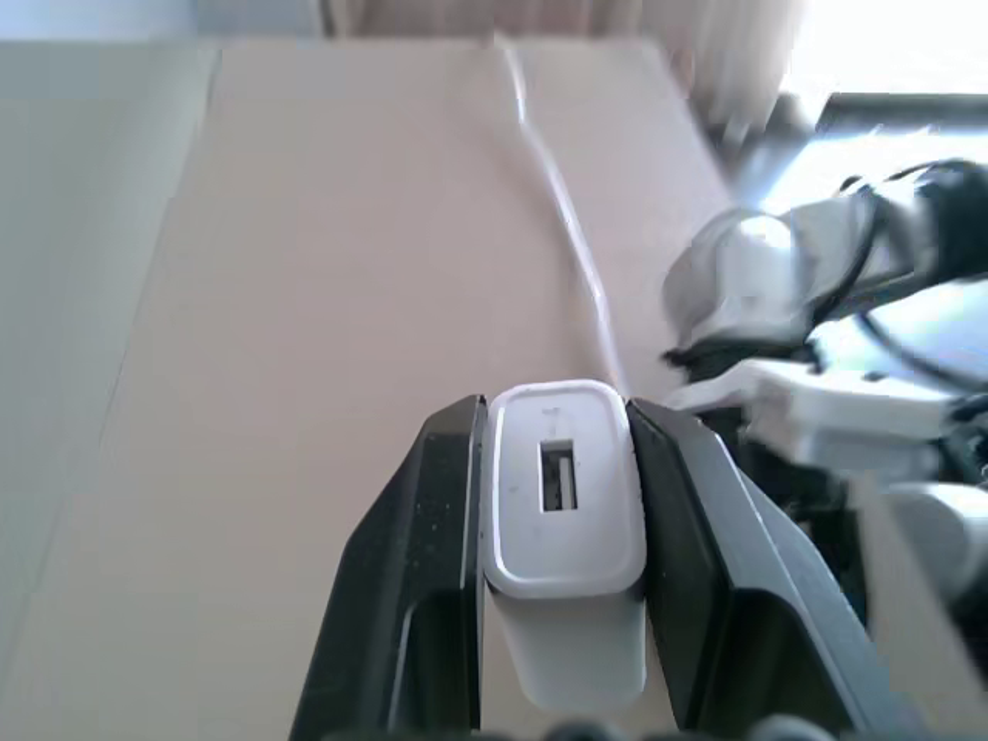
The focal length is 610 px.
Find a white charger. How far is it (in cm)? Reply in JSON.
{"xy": [564, 521], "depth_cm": 7.7}
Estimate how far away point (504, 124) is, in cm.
49.7
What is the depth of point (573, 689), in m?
0.09
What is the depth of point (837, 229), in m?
0.27
